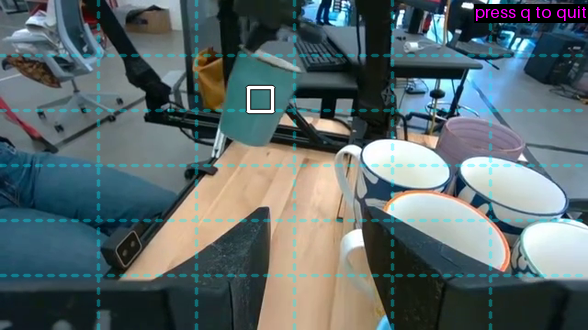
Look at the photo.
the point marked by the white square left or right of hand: left
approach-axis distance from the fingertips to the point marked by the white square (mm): 306
